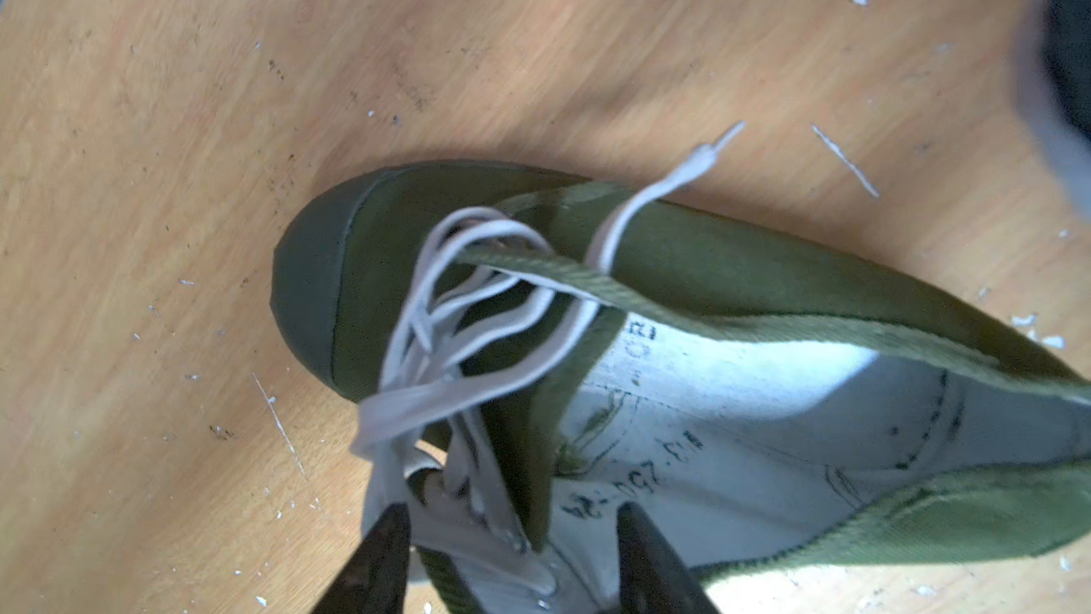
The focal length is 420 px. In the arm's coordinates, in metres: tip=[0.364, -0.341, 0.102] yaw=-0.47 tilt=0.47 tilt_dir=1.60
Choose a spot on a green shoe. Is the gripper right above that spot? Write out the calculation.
Green shoe: pixel (721, 374)
Where the gripper would land: (549, 396)
Error right in the picture ≈ 0.062 m
Error up in the picture ≈ 0.017 m
Picture right, in the arm's axes = (cos(yaw), sin(yaw)) = (cos(-0.47), sin(-0.47)) = (0.892, -0.453)
Picture up, in the arm's axes = (-sin(yaw), cos(yaw)) = (0.453, 0.892)
Move = error right * picture right + error up * picture up = 0.062 * (0.892, -0.453) + 0.017 * (0.453, 0.892) = (0.063, -0.013) m
Goal = tip + move = (0.364, -0.341) + (0.063, -0.013) = (0.427, -0.354) m
Length of the move = sqrt(0.063^2 + (-0.013)^2) = 0.064 m
Lined up (within 0.02 m)? 0.064 >= 0.02, so no
